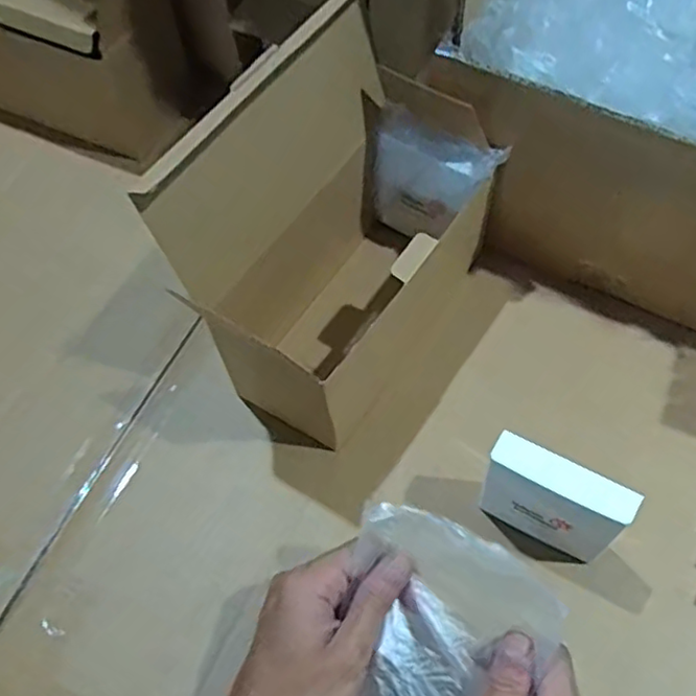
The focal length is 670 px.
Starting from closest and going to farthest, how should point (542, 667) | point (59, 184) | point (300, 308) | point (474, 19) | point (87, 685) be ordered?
point (542, 667)
point (87, 685)
point (474, 19)
point (300, 308)
point (59, 184)

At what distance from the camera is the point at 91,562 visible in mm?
432

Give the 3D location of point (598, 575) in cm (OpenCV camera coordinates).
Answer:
(16.4, 14.8, 40.8)

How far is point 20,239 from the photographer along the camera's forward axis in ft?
2.058

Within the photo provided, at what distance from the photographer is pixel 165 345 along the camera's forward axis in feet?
1.722

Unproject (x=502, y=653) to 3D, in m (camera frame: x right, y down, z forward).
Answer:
(0.079, 0.156, 0.316)

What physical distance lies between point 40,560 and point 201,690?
0.138 m

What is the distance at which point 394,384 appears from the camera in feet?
1.640

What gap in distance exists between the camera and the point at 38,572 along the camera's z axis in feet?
1.415

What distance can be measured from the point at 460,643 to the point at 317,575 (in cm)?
8.5

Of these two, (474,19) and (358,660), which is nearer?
(358,660)

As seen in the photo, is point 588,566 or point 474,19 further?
point 474,19

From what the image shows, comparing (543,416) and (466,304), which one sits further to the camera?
(466,304)

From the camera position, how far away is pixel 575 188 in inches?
18.90

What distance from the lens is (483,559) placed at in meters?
0.321

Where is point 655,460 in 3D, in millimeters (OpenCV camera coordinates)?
(219, 79, 451)

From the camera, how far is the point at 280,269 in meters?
0.474

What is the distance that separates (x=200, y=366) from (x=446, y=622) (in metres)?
0.271

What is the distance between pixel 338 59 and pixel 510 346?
0.223 meters

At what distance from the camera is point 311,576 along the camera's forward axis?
337mm

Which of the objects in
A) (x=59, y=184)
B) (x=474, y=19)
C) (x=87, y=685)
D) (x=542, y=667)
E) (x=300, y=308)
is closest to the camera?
(x=542, y=667)

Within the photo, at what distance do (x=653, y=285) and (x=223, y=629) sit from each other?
1.277 feet

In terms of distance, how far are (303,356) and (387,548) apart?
0.724 feet
